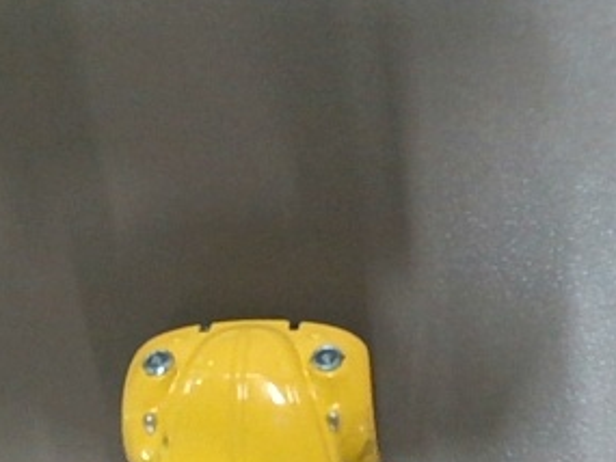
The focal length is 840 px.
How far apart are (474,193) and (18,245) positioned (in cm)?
9.0

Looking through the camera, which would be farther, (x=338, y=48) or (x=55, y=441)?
(x=55, y=441)

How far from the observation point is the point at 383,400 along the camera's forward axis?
16.4cm

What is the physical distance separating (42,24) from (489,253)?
95 mm

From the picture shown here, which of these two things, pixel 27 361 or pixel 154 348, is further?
pixel 27 361

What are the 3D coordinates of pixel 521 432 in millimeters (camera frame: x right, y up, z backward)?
(42, -39, -162)

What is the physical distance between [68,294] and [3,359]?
0.067 ft

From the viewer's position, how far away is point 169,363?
0.148 m

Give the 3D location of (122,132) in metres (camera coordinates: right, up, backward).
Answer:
(-0.036, 0.019, -0.161)

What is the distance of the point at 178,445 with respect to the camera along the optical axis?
0.458 ft

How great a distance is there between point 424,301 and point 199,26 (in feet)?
0.218

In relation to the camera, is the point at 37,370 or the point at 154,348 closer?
the point at 154,348

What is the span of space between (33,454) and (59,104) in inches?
2.89

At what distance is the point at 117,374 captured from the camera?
6.69 inches

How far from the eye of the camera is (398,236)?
0.158 meters

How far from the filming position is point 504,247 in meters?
0.156

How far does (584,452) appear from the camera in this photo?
0.529ft

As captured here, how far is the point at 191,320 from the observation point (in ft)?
0.546

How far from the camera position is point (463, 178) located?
155 mm

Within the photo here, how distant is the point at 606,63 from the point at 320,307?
0.069 metres

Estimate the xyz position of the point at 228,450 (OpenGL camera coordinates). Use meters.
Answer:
(-0.013, -0.037, -0.139)
